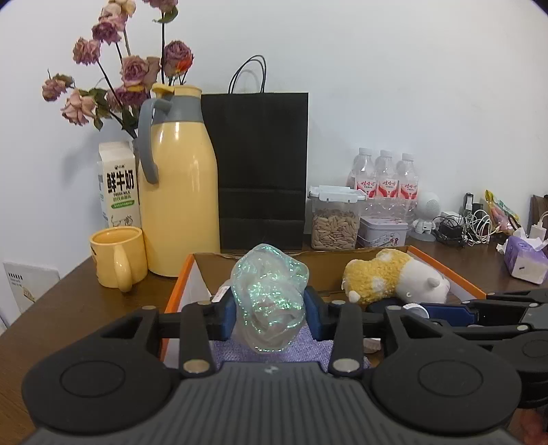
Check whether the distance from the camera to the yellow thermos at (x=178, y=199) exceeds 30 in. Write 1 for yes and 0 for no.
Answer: 0
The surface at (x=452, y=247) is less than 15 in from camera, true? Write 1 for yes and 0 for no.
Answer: 0
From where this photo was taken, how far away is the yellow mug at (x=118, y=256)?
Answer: 12.2 in.
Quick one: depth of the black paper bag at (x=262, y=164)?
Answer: It's about 19.6 in away.
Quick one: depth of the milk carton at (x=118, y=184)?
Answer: About 16.8 in from the camera.
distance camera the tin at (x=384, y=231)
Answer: The depth is 20.6 in.
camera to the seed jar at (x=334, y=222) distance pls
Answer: Roughly 20.2 in from the viewpoint.
